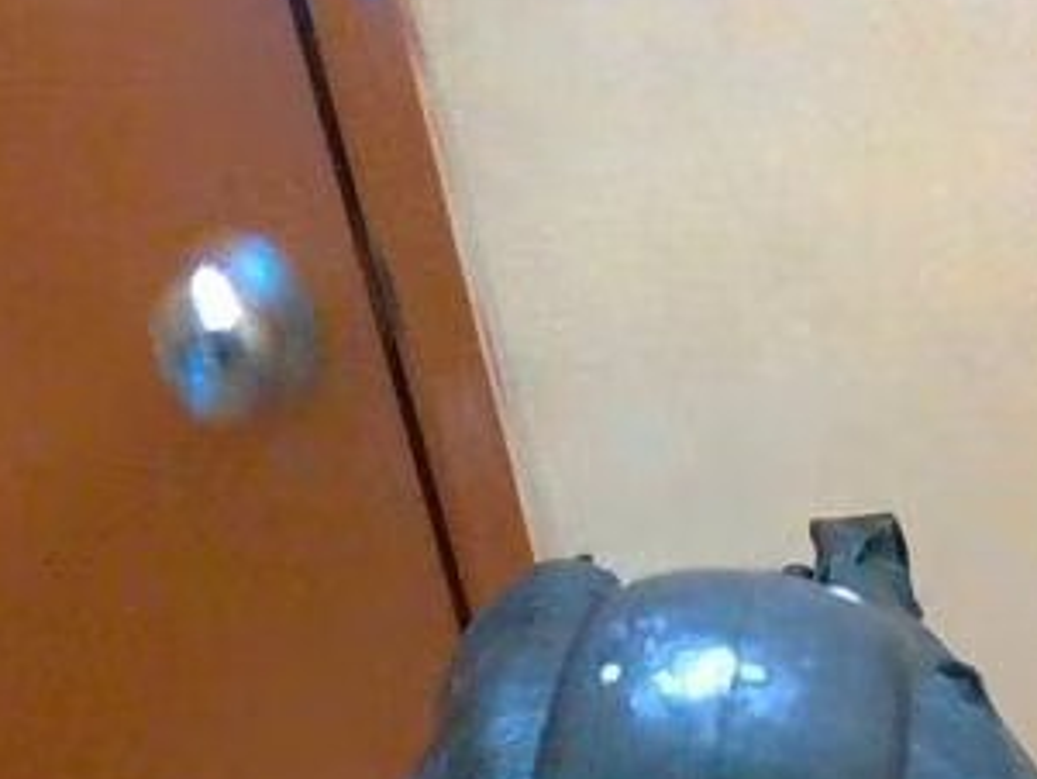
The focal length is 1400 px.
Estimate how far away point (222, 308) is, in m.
0.56
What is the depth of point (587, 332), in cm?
56.2
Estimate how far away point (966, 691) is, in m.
0.08
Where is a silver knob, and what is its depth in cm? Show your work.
Location: (239, 325)
Edge pixels: (205, 249), (258, 410)
Apparent span = √((258 − 205)² + (410 − 249)²) = 169 px
Actual span ≈ 6.7 cm
Distance from the camera = focal length × actual span / apparent span = 1400 × 6.7 / 169 = 55.5 cm
